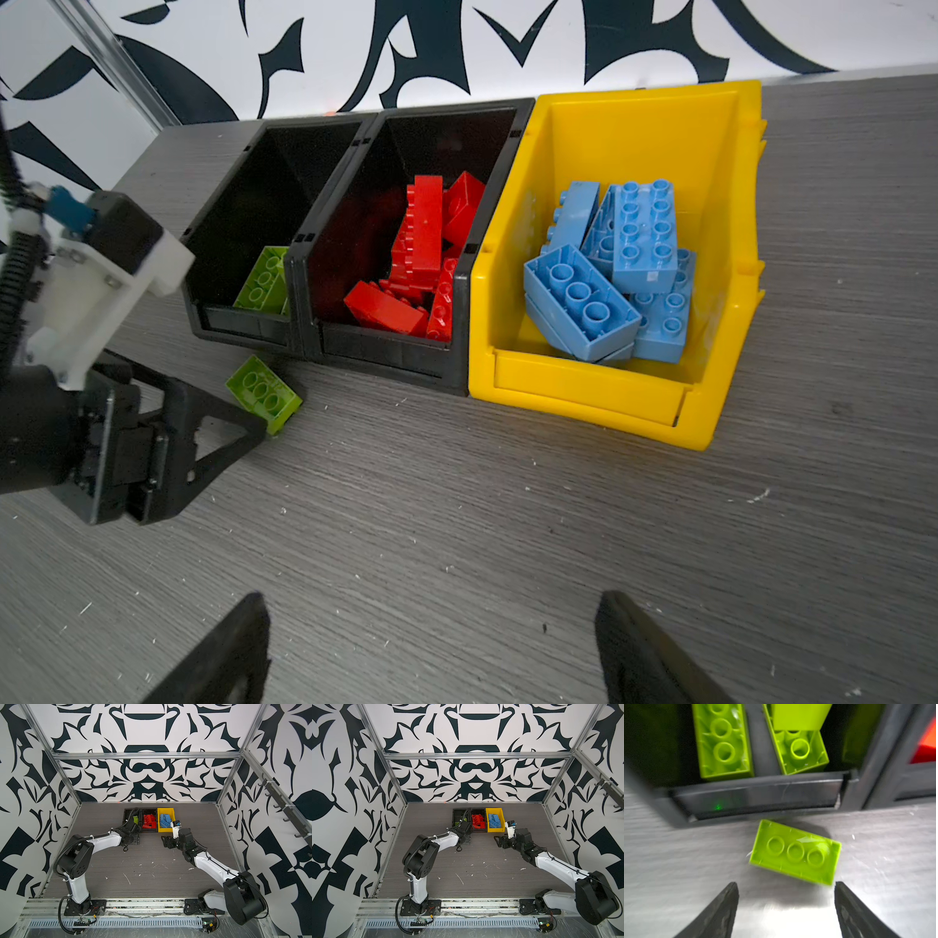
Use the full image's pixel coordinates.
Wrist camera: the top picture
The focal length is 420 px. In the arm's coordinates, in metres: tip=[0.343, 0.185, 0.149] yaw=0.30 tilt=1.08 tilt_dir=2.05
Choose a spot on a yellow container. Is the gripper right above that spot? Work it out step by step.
Yellow container: pixel (587, 386)
Going straight down, the gripper lands at: (522, 640)
Gap right in the picture ≈ 0.051 m
Gap up in the picture ≈ 0.095 m
Picture right, in the arm's axes = (cos(yaw), sin(yaw)) = (cos(0.30), sin(0.30)) = (0.955, 0.296)
Picture up, in the arm's axes = (-sin(yaw), cos(yaw)) = (-0.296, 0.955)
Move = gap right · picture right + gap up · picture up = 0.051 · (0.955, 0.296) + 0.095 · (-0.296, 0.955) = (0.021, 0.106) m
New position = tip + move = (0.343, 0.185) + (0.021, 0.106) = (0.364, 0.291) m
Distance to move = √(0.021² + 0.106²) = 0.108 m
Lined up (within 0.02 m)? 0.108 ≥ 0.02, so no
